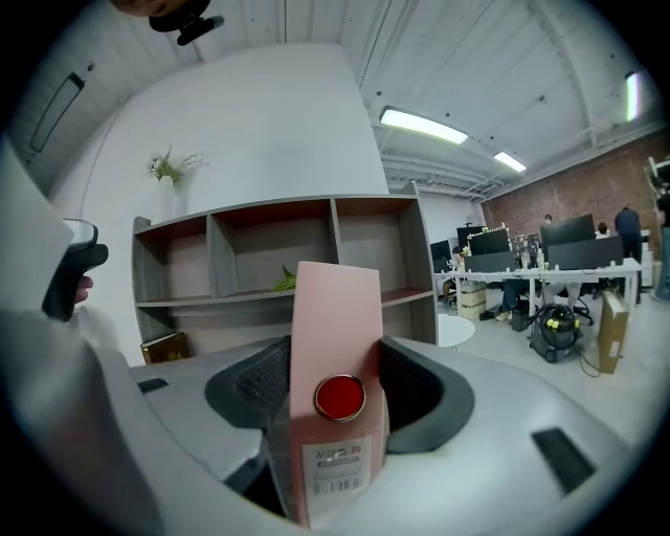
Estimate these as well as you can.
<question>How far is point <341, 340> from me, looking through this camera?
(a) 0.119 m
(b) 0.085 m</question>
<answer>(b)</answer>
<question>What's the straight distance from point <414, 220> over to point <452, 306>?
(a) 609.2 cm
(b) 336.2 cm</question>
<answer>(b)</answer>
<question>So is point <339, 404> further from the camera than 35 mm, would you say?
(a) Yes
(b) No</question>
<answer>(a)</answer>
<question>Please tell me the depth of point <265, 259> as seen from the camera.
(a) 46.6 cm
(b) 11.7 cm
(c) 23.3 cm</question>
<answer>(a)</answer>
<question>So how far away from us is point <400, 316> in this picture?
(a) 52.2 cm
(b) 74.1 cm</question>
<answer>(a)</answer>
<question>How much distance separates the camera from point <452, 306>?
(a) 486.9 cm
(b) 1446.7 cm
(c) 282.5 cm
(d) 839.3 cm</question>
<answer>(c)</answer>
